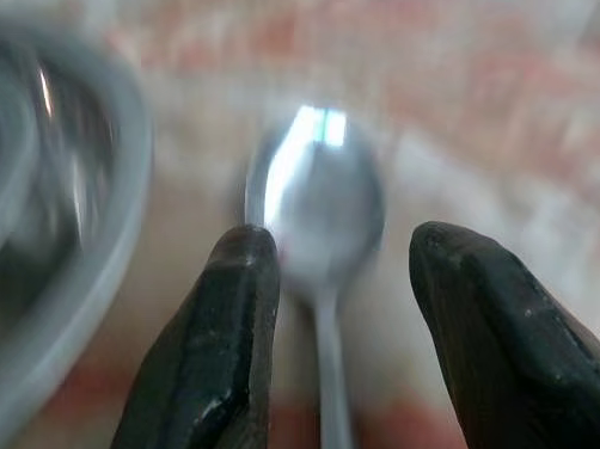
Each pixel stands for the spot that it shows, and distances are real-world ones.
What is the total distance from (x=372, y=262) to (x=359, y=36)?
11.2 cm

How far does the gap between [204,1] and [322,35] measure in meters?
0.061

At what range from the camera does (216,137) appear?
0.150 meters

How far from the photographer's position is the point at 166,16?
0.679ft

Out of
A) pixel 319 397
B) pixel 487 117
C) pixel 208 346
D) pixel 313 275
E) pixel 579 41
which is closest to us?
pixel 208 346

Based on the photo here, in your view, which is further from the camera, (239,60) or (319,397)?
(239,60)

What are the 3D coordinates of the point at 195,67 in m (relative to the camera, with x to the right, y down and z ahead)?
(-0.039, -0.059, 0.178)

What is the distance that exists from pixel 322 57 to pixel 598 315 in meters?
0.126

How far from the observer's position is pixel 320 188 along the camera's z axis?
144 millimetres

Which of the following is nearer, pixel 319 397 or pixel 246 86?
pixel 319 397

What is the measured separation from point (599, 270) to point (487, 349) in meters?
0.085

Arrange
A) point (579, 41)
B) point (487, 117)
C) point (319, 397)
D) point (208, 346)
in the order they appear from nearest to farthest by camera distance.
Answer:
point (208, 346) → point (319, 397) → point (487, 117) → point (579, 41)

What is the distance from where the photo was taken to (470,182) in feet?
0.482

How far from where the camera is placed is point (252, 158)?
144 millimetres

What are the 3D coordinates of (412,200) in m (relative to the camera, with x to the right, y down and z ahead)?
(0.033, -0.007, 0.143)

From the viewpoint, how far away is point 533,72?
0.600 ft

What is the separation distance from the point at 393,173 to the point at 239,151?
47 millimetres

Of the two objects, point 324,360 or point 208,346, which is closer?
point 208,346

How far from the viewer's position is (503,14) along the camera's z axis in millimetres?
214

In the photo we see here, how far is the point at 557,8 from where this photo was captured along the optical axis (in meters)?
0.218

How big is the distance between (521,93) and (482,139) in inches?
1.43

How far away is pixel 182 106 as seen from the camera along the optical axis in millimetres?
159

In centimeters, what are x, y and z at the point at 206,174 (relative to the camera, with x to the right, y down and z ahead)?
(-2.7, -1.5, 14.0)
